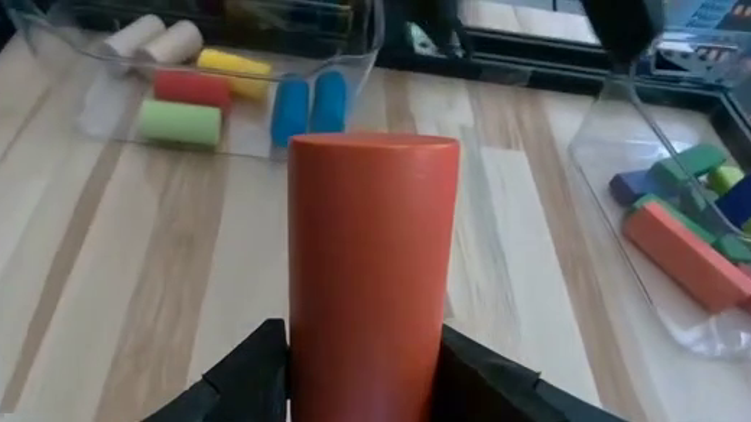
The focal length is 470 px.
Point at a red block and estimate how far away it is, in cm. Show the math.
Position in the image: (181, 85)
Endpoints: (153, 78), (229, 99)
Size in pixels = √((229 − 153)² + (99 − 78)²) = 79 px
Real size ≈ 6.5 cm
Depth = focal length × real size / size in pixels = 470 × 6.5 / 79 = 38.7 cm
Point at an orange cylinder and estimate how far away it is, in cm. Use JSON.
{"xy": [373, 182], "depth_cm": 7.0}
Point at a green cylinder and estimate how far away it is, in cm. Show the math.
Position in the image: (171, 122)
Endpoints: (138, 118), (220, 127)
Size in pixels = √((220 − 138)² + (127 − 118)²) = 82 px
Real size ≈ 6.4 cm
Depth = focal length × real size / size in pixels = 470 × 6.4 / 82 = 36.7 cm
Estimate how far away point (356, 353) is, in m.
0.078
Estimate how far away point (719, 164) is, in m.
0.409
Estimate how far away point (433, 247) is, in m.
0.076
